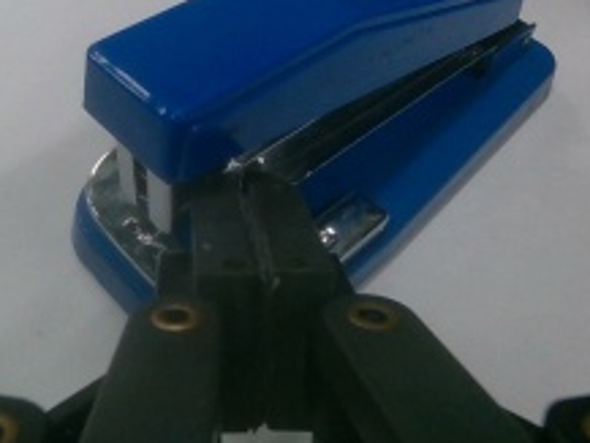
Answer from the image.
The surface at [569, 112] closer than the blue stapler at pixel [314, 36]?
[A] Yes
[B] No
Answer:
B
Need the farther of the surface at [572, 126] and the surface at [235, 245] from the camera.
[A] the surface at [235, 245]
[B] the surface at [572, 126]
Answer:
B
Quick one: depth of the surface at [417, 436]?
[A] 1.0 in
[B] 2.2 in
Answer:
B
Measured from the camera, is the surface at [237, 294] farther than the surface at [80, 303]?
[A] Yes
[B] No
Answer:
B
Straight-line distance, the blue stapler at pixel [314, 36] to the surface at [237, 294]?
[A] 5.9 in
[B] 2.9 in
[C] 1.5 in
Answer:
C
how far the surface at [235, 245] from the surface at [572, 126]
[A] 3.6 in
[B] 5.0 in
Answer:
B
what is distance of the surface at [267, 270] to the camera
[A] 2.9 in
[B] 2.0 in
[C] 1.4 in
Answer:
A
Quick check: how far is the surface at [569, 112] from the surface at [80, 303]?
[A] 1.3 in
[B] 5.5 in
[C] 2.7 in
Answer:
B
